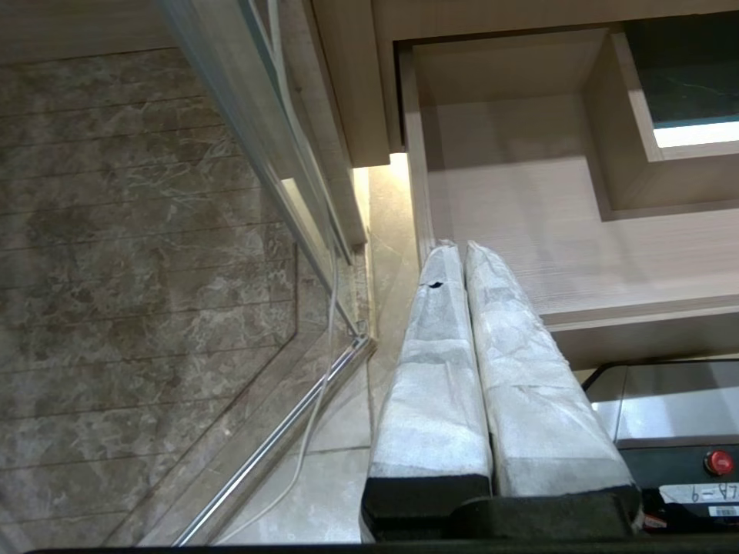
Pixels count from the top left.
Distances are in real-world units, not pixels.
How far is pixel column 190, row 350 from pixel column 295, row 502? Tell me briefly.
That's roughly 0.310 metres.
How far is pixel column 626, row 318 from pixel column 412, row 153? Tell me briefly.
That's roughly 0.293 metres.
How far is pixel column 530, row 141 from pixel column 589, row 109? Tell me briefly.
That's roughly 0.091 metres.
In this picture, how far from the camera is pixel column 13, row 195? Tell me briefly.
Somewhere near 1.057 metres.
